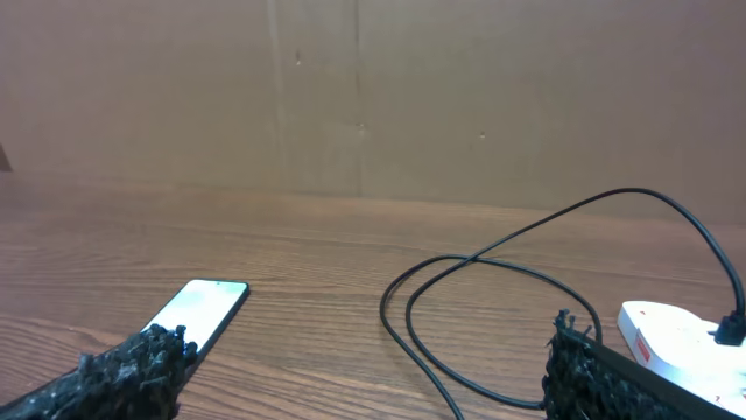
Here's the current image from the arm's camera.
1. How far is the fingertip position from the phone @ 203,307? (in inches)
13.7
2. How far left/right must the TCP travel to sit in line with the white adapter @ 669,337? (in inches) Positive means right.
8.6
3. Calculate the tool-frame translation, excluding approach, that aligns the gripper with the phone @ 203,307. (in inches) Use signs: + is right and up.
[-6.8, -7.3]
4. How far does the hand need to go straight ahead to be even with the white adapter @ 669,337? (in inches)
5.5
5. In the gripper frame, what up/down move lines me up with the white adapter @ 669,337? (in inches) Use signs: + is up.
-5.1
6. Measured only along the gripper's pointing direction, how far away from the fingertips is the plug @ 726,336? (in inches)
5.1
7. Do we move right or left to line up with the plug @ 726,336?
right
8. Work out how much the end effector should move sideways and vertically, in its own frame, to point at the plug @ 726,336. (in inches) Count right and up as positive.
[9.7, -4.6]
